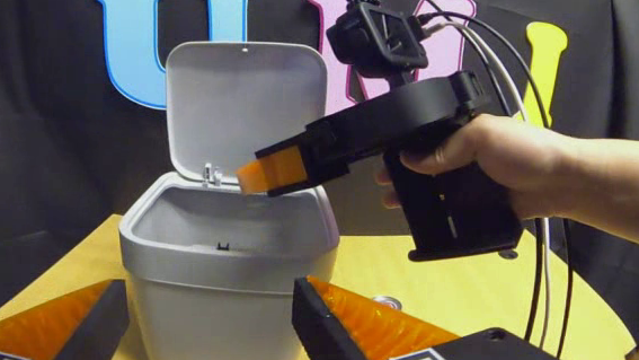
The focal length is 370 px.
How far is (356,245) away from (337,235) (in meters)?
0.523

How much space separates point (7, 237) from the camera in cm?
69.1

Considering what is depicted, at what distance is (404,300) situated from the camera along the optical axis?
26.69 inches

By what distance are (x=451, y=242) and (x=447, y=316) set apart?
0.515 metres

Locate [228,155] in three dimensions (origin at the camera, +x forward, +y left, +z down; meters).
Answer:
(0.455, 0.118, -0.036)

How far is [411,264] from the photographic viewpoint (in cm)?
79.9

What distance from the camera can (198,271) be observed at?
0.303 meters

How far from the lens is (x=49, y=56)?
0.562 meters

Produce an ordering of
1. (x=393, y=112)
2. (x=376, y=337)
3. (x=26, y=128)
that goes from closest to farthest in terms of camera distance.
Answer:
1. (x=376, y=337)
2. (x=393, y=112)
3. (x=26, y=128)

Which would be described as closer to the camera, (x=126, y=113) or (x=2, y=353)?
(x=2, y=353)

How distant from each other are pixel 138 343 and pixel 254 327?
0.274 metres

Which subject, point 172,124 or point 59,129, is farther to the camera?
point 59,129

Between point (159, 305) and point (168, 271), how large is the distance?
0.060 meters

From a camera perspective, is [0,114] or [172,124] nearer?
[172,124]

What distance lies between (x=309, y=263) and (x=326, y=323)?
0.651 ft

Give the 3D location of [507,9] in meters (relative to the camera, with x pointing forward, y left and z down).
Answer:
(0.645, -0.456, -0.382)

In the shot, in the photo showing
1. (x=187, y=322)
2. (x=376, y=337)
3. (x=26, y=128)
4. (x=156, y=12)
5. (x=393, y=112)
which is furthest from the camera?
(x=26, y=128)

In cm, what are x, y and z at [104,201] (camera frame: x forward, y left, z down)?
(77.3, 51.9, 7.7)

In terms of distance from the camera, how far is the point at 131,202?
781mm

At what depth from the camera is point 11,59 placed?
53.7 centimetres

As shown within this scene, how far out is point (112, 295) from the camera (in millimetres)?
121

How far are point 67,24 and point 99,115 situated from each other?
242mm

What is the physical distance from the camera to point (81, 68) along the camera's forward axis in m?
0.590
